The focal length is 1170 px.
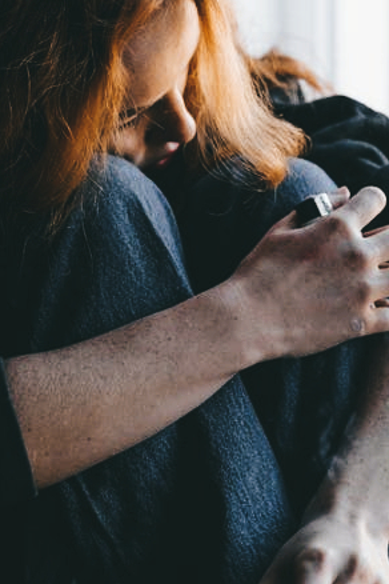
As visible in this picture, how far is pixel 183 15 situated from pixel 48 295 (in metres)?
0.26

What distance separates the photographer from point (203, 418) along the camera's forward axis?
905mm

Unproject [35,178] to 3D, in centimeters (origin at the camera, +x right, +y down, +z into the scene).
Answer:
(-13, -9, 95)

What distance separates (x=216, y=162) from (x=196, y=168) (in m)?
0.03

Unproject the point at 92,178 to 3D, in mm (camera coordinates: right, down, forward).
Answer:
(-82, -92, 942)

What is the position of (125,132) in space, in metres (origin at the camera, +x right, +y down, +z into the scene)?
(-0.06, -0.14, 1.01)

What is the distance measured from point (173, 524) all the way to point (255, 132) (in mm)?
355

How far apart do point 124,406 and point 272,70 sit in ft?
1.56

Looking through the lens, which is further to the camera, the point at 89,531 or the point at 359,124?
the point at 359,124

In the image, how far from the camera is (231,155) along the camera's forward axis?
3.40 feet

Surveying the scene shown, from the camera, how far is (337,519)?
870 millimetres

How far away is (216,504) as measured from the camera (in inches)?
34.6

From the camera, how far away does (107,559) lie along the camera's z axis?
2.96 feet

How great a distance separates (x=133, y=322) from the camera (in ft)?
2.98

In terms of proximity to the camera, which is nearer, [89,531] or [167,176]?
[89,531]

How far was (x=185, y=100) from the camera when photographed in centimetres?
106

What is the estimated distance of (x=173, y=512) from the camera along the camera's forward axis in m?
0.91

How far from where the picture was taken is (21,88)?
962 millimetres

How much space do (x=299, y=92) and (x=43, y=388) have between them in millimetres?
490

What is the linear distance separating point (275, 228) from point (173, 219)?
0.09m
